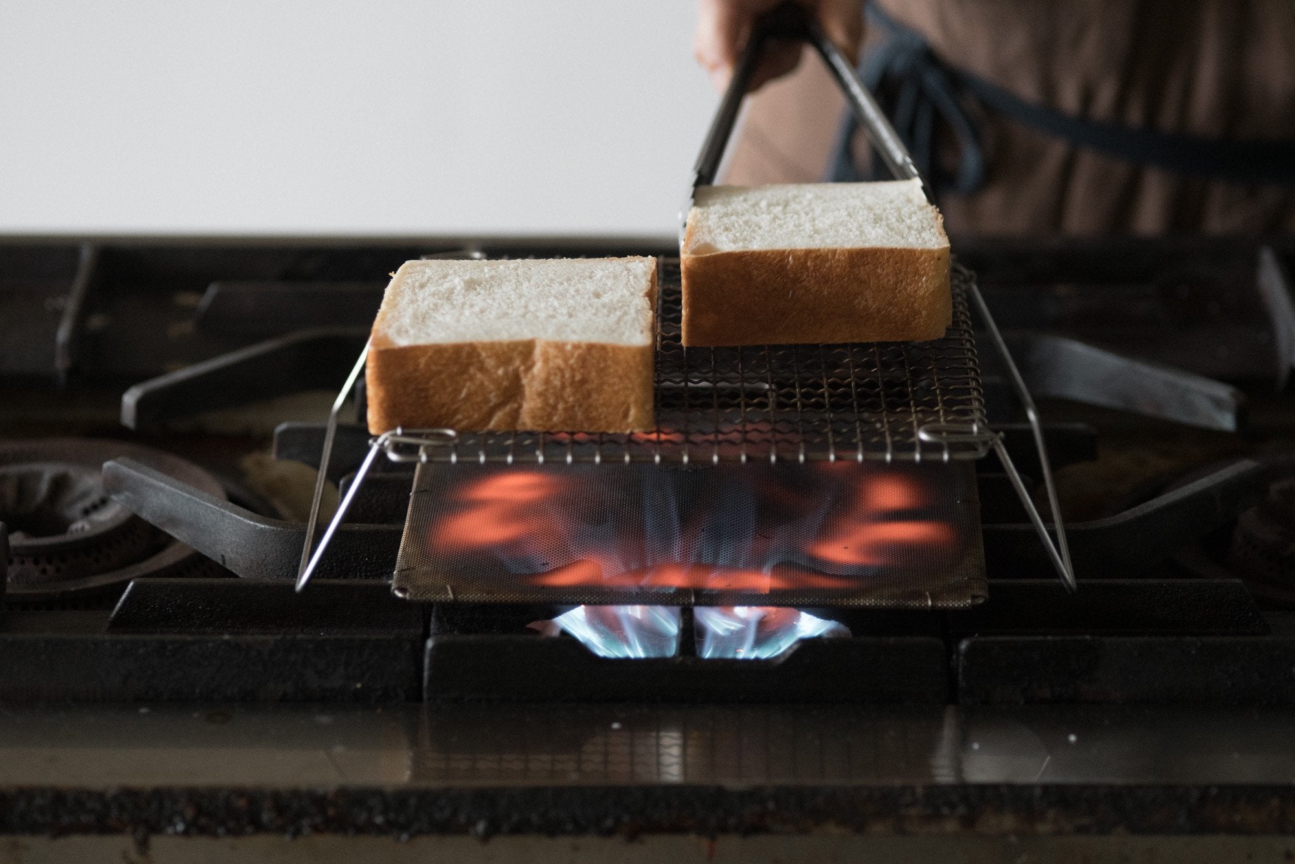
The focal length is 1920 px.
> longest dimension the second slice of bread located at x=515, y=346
Approximately 11.1 centimeters.
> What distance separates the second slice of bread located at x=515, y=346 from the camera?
Approximately 74.7 centimeters.
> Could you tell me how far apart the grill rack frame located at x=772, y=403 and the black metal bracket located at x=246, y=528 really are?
Approximately 22.8 centimeters.
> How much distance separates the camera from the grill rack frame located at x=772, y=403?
Approximately 74.9 centimeters.
